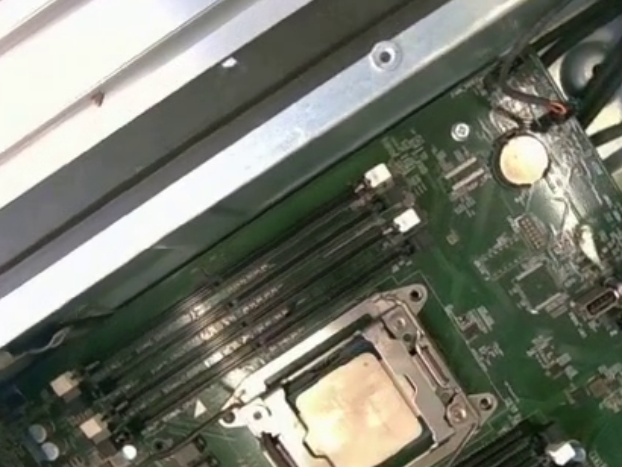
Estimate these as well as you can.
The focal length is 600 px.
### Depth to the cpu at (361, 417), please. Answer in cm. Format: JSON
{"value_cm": 24.4}

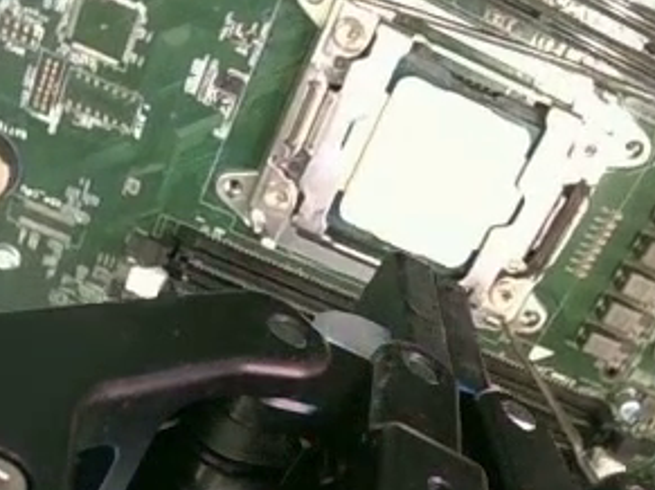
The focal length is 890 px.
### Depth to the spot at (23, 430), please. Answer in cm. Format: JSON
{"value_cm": 7.6}

